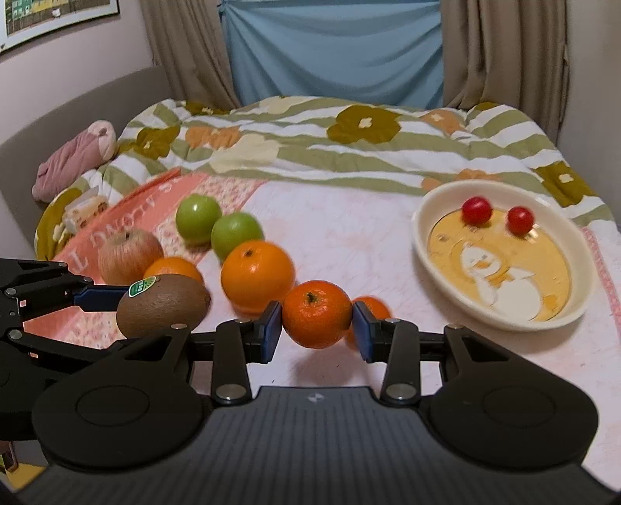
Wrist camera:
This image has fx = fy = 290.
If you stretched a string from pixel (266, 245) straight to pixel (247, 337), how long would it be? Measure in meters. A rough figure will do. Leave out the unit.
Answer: 0.13
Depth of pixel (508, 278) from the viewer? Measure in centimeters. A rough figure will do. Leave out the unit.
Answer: 22
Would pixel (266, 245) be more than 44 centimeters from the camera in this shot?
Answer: No.
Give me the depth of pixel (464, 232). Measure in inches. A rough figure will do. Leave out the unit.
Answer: 11
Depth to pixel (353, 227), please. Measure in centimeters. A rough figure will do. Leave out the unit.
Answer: 31
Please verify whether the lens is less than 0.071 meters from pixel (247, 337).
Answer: No.
